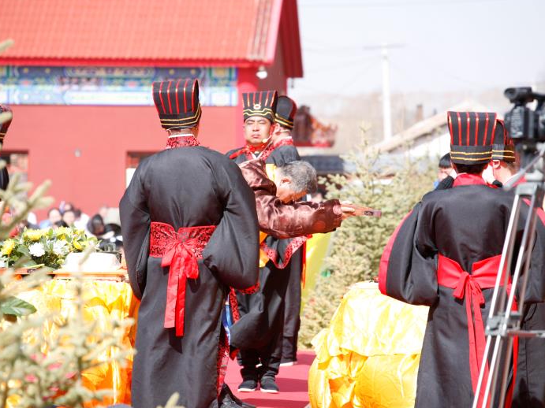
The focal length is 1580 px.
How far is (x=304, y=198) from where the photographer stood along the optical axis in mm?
11628

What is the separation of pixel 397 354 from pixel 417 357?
12 centimetres

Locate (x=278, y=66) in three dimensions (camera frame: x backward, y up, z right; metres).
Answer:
(-37.76, 3.29, 0.15)

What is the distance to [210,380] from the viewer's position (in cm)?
776

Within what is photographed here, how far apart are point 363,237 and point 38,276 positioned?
12674mm

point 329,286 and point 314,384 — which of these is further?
point 329,286

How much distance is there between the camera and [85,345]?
159 inches

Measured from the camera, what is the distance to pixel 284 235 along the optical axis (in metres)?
8.85

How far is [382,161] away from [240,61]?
325cm

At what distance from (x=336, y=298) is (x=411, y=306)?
7293mm

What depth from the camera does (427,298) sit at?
7.42 metres

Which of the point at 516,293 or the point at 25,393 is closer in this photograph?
the point at 25,393

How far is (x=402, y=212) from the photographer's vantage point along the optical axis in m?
17.1

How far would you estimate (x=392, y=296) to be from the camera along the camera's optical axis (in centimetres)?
767

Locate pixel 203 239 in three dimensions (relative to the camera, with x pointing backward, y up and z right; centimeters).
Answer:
(-786, -18, -34)

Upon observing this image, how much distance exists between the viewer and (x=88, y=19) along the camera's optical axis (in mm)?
31403

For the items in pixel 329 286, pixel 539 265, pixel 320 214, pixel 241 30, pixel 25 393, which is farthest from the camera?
pixel 241 30

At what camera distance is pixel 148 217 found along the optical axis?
800cm

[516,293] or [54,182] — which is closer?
[516,293]

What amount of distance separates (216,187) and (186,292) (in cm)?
54

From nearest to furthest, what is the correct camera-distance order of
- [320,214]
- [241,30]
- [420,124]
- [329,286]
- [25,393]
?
1. [25,393]
2. [320,214]
3. [329,286]
4. [241,30]
5. [420,124]

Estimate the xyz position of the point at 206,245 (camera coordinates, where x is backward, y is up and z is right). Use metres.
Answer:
(-7.85, -0.21, -0.33)

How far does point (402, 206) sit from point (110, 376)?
881 centimetres
